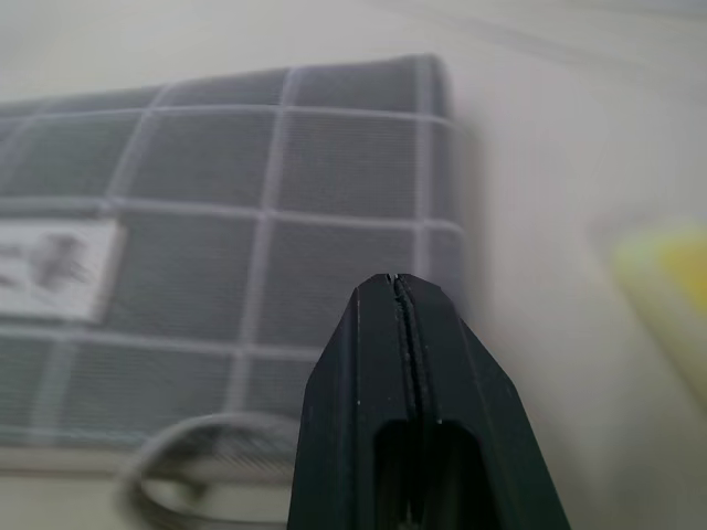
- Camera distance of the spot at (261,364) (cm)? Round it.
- About 10 cm from the camera.
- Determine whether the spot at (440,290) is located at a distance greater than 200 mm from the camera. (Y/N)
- N
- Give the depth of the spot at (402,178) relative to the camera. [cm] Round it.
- The camera is 12 cm from the spot at (402,178).
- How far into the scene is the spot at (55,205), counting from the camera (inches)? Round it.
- Close to 5 in.
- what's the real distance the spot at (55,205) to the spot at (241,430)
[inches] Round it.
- 3 in
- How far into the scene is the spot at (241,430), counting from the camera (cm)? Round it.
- Somewhere near 9 cm.
